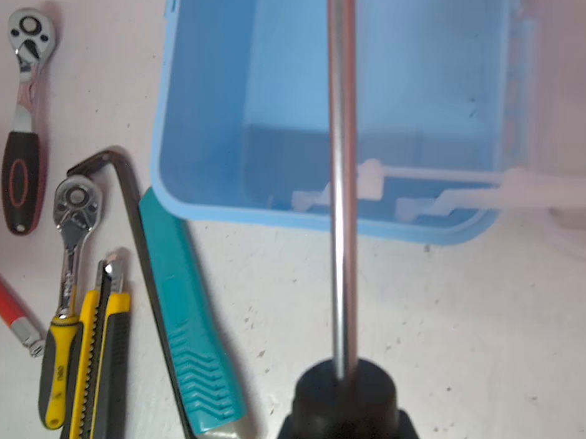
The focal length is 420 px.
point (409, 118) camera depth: 22.7 cm
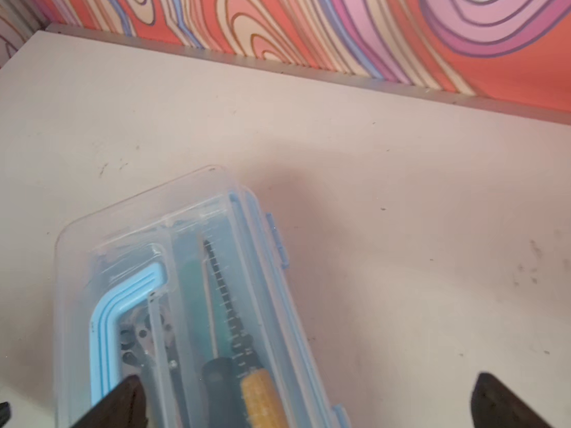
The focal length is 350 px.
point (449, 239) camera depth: 34.0 cm
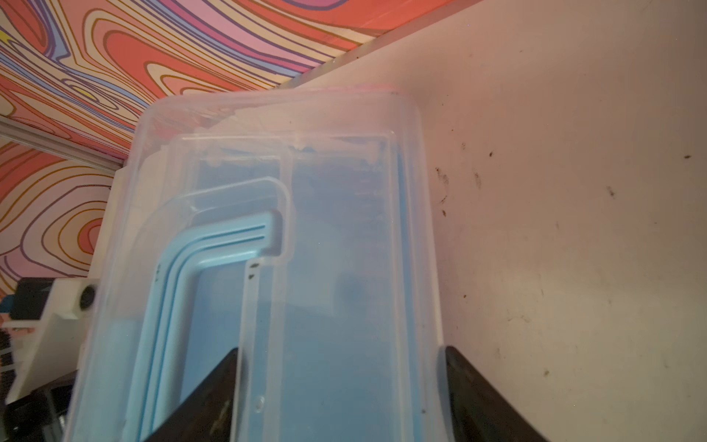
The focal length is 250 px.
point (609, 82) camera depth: 16.6 cm
